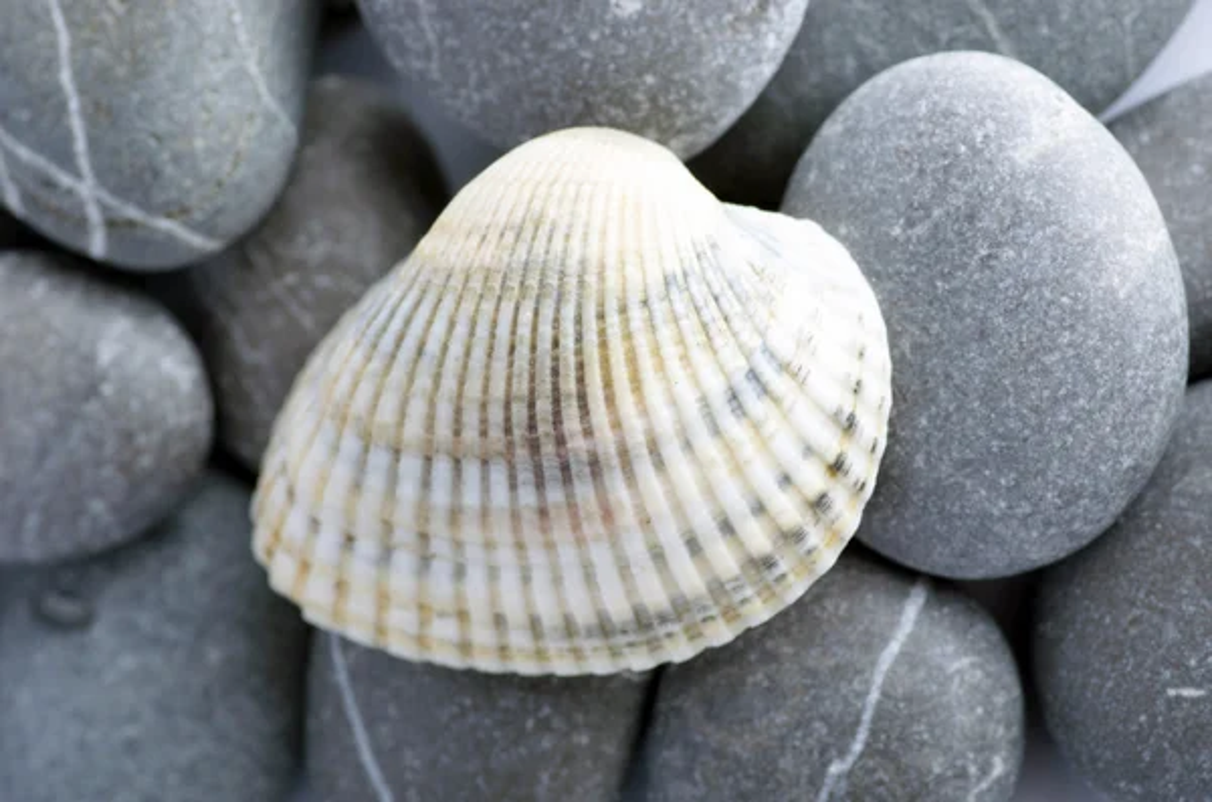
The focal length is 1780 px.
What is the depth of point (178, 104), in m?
0.14
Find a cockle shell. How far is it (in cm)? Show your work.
Position in the image: (582, 421)
Edge pixels: (261, 560), (873, 299)
Apparent size = sqrt((873 - 261)^2 + (560 - 299)^2) = 665 px
Actual size: about 4.8 cm
Depth = focal length * actual size / apparent size = 1780 * 4.8 / 665 = 12.8 cm
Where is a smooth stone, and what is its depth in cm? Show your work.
Position in the image: (1002, 312)
Edge pixels: (954, 53), (1047, 562)
Apparent size = sqrt((1047 - 954)^2 + (562 - 53)^2) = 517 px
Actual size: about 3.9 cm
Depth = focal length * actual size / apparent size = 1780 * 3.9 / 517 = 13.4 cm
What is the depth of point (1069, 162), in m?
0.13
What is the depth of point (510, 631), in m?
0.13
